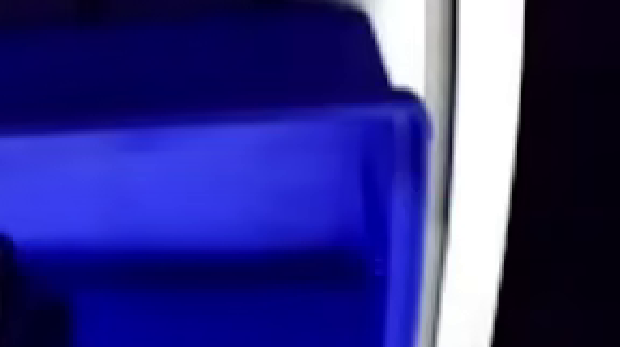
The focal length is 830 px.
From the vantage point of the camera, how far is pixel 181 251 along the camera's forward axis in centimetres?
26.3

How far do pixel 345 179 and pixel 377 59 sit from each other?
0.064 metres

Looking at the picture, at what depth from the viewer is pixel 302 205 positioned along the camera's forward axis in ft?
0.841

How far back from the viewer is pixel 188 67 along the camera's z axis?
19.2 centimetres

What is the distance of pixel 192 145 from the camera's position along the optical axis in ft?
0.809

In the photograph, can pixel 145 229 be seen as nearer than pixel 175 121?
No

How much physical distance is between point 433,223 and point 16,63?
0.141m

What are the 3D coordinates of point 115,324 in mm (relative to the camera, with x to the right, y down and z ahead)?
(-60, 47, 249)

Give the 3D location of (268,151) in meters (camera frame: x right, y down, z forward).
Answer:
(-0.013, -0.006, 0.248)

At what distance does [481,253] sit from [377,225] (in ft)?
0.198

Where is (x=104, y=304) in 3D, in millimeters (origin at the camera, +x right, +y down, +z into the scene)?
(-66, 42, 257)

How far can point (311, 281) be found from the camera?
26.6 centimetres

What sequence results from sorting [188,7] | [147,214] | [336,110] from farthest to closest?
[147,214]
[188,7]
[336,110]

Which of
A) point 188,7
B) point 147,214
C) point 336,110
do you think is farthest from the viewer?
point 147,214

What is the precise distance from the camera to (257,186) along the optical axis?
254 mm

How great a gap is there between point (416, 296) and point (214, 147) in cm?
8.9

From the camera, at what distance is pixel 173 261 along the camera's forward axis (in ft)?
0.868

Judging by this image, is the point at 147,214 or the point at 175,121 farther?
the point at 147,214

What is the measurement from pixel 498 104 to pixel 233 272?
100mm

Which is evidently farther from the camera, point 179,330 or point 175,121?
point 179,330

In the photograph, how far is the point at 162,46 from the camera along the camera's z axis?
20.7 centimetres

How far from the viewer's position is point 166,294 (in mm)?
261
